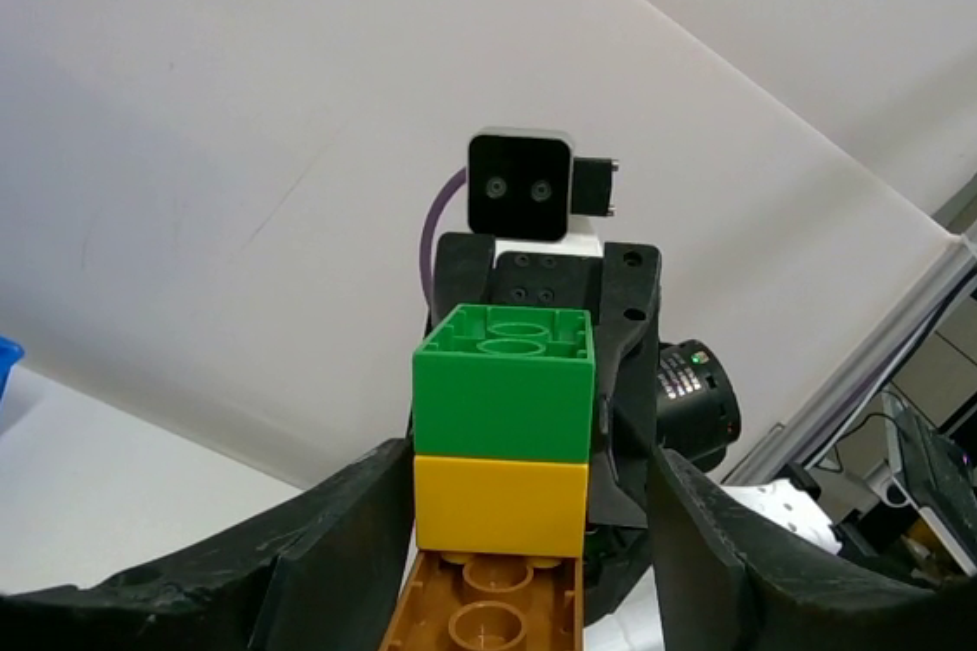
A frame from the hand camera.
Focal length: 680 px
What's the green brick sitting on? the yellow brick
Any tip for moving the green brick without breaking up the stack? grip gently, avoid twisting or prying
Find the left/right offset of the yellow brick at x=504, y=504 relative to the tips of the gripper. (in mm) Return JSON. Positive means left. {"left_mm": 3}
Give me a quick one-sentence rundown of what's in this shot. Green, yellow and brown toy bricks are joined together between black gripper fingers, with another black robot gripper carrying a small camera behind them and a pale wall beyond.
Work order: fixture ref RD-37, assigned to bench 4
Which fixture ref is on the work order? RD-37
